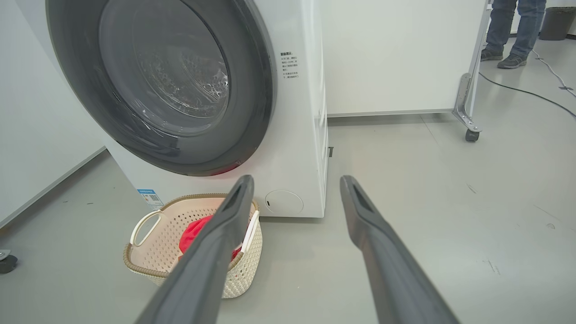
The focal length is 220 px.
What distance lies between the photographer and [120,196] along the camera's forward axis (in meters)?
0.94

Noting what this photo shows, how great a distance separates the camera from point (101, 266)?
0.65 metres

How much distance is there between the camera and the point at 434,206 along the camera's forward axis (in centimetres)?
65.4

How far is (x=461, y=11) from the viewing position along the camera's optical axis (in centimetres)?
74.4

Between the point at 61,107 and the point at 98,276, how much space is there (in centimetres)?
91.6

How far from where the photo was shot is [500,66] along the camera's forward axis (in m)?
1.53

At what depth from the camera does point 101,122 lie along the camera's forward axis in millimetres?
515

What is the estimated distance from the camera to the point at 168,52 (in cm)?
45.4

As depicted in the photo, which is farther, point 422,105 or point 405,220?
point 422,105

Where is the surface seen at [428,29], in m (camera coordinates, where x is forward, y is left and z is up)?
(0.799, -0.526, 0.536)

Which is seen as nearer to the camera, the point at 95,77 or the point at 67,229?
the point at 95,77

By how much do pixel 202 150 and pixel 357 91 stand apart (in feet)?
2.54

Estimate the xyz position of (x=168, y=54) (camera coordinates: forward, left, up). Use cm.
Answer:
(45.7, 24.3, 24.9)

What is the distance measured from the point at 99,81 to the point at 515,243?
105.1 centimetres

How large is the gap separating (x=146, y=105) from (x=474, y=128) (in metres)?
1.13

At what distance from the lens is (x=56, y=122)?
100.5cm

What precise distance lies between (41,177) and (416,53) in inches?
65.75

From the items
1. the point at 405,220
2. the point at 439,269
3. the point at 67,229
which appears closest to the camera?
the point at 439,269

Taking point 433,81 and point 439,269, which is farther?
point 433,81

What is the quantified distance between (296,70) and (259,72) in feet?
0.24

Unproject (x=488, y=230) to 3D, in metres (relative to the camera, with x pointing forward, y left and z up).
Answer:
(0.560, -0.532, -0.147)

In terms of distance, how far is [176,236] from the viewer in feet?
2.03

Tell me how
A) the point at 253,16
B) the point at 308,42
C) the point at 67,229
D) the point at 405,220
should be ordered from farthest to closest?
the point at 67,229 → the point at 405,220 → the point at 308,42 → the point at 253,16
